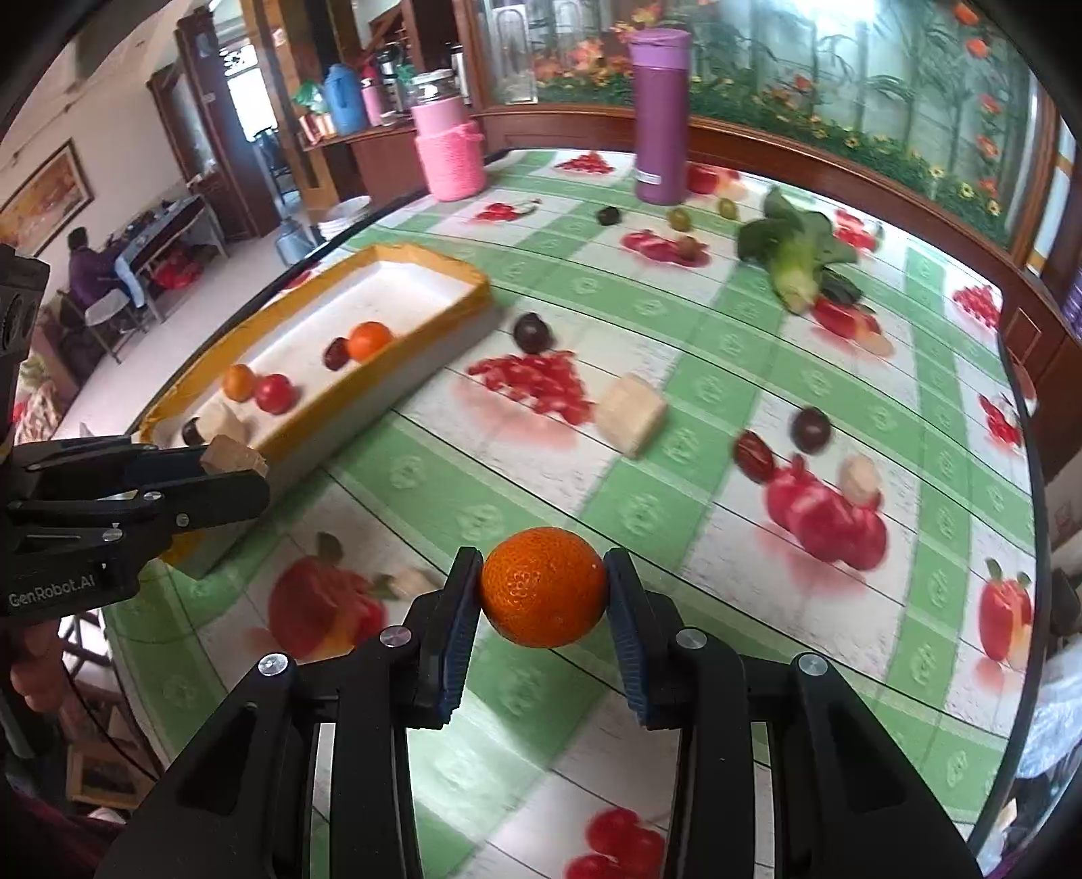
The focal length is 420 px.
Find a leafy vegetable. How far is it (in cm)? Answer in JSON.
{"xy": [790, 242], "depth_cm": 27.0}
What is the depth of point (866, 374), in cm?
24.1
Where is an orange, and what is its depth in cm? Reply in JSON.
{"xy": [542, 581], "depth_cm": 10.0}
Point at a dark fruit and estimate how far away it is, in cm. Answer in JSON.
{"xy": [809, 429], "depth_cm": 20.2}
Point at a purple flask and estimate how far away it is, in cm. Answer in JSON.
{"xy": [670, 132], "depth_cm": 33.5}
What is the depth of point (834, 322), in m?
0.275
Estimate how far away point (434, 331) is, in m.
0.250
